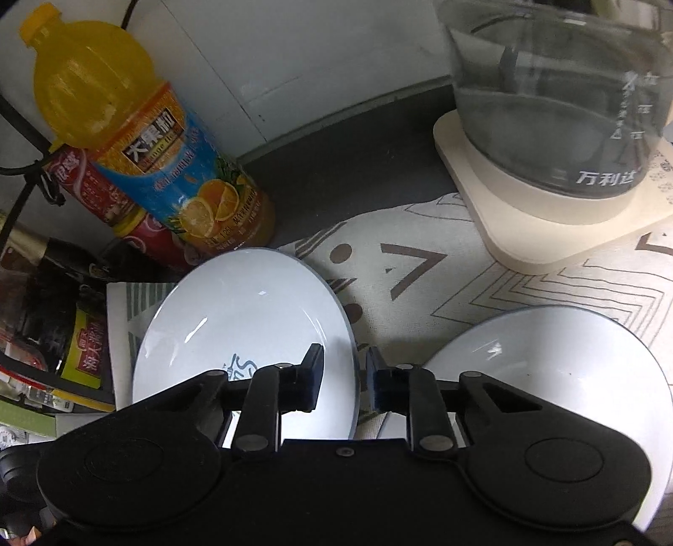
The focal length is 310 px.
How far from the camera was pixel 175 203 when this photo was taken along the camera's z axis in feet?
0.66

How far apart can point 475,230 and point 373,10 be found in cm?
19.0

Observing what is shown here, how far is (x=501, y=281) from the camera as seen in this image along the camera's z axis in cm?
17.9

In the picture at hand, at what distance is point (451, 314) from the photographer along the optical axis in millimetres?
182

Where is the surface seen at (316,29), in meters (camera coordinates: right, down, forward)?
(-0.017, -0.191, 0.191)

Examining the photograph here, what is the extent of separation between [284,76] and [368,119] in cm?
8.3

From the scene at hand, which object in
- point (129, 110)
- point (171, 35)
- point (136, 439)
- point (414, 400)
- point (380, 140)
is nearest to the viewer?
point (136, 439)

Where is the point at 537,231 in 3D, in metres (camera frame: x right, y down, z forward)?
(0.122, -0.026, 0.163)

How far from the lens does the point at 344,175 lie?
0.26 meters

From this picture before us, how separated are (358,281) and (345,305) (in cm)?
1.9

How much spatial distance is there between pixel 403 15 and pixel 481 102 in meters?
0.13

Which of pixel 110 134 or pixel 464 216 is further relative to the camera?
pixel 464 216

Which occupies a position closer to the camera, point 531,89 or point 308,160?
point 531,89

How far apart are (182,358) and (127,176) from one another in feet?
0.50

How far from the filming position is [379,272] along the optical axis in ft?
0.70

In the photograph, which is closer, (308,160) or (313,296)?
(313,296)

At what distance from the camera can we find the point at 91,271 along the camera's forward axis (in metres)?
0.25

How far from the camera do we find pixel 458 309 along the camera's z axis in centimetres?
18.2

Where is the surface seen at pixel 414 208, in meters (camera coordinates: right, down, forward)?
(0.058, -0.048, 0.225)

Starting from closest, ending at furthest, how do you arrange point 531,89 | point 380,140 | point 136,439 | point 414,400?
point 136,439 → point 414,400 → point 531,89 → point 380,140

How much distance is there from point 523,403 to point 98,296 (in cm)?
34.1

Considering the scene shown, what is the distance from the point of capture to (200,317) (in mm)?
241

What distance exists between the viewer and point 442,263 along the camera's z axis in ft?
0.65
